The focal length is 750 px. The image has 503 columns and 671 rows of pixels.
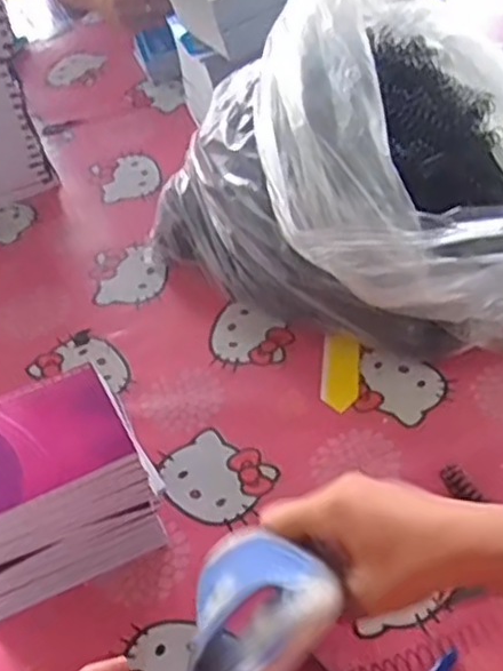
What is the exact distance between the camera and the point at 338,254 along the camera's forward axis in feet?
1.757

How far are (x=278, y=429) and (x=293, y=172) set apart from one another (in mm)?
198

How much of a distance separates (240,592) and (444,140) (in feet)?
1.377

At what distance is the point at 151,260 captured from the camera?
733 millimetres

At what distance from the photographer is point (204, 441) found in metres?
0.582

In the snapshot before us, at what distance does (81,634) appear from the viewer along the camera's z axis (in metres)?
0.484

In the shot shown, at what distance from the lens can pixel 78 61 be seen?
3.327 feet

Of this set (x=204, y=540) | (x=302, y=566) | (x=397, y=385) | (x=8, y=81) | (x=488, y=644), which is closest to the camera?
(x=302, y=566)

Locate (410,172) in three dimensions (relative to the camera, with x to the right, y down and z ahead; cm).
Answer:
(12.5, -12.7, 59.9)

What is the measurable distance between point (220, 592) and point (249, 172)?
14.00 inches

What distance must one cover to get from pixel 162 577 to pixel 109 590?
3.7cm

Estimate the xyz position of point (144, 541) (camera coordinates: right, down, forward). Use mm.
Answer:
(-71, 138, 495)

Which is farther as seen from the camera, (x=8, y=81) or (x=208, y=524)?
(x=8, y=81)

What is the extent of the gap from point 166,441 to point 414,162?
291 millimetres

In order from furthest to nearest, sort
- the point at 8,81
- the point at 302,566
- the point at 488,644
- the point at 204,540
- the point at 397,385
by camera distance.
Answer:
the point at 8,81 → the point at 397,385 → the point at 204,540 → the point at 488,644 → the point at 302,566

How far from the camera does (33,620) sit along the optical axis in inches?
19.42

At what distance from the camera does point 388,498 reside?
1.240ft

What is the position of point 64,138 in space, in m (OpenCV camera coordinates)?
(-0.215, -0.224, 0.896)

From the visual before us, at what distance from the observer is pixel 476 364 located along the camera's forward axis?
61.3 cm

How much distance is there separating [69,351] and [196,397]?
12.8 cm

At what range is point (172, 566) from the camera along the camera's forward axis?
515 millimetres

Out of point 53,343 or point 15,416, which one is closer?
point 15,416

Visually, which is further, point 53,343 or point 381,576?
point 53,343
